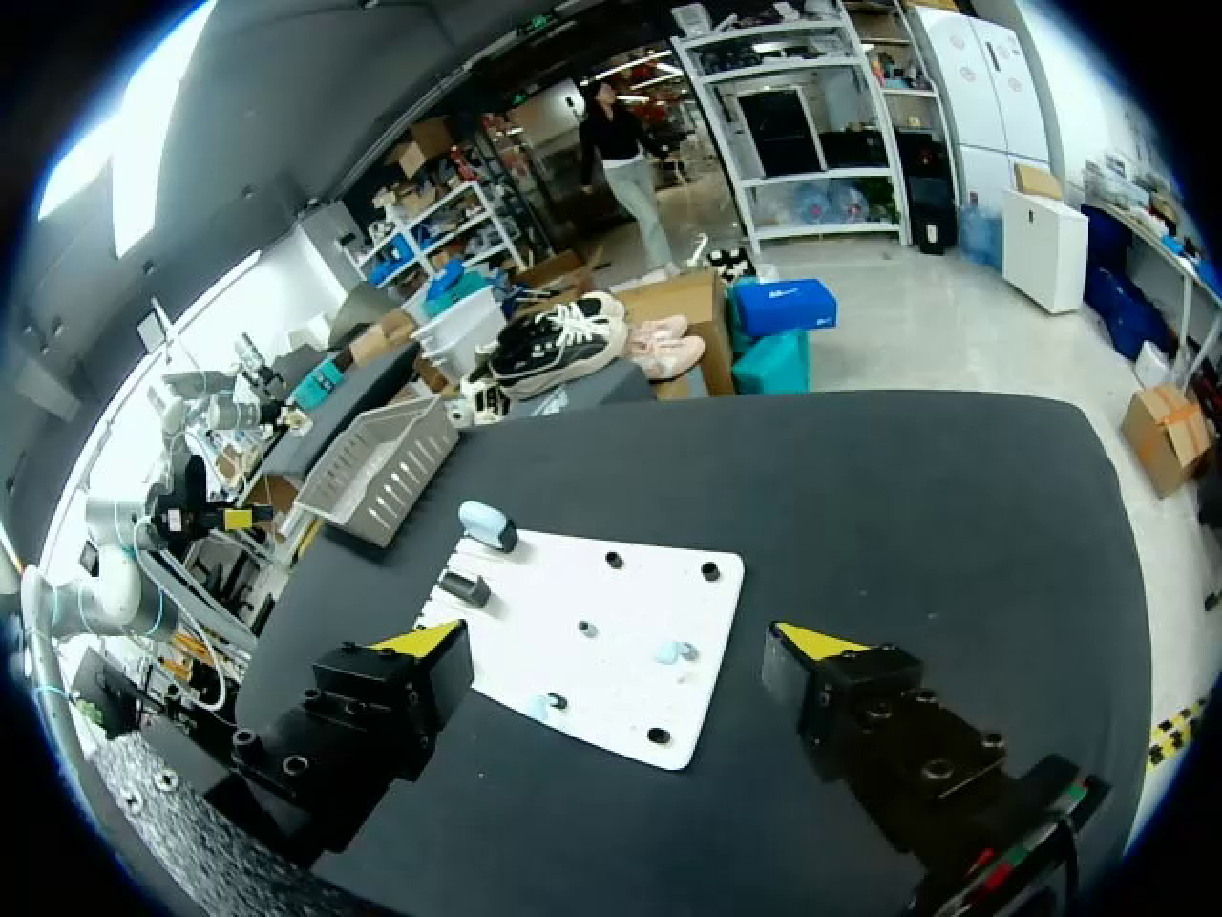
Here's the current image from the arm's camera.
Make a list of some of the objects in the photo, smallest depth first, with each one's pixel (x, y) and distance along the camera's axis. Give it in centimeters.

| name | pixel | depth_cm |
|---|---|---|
| white pegboard | [619, 648] | 27.1 |
| gray plastic basket | [365, 484] | 67.5 |
| black sneaker | [571, 342] | 78.0 |
| black sneaker | [594, 304] | 84.1 |
| pink sneaker | [663, 360] | 89.2 |
| pink sneaker | [669, 329] | 97.8 |
| cardboard box | [699, 298] | 112.6 |
| blue box | [778, 306] | 113.7 |
| teal box | [778, 363] | 113.9 |
| white plastic bin | [449, 342] | 165.0 |
| cardboard box | [396, 329] | 202.4 |

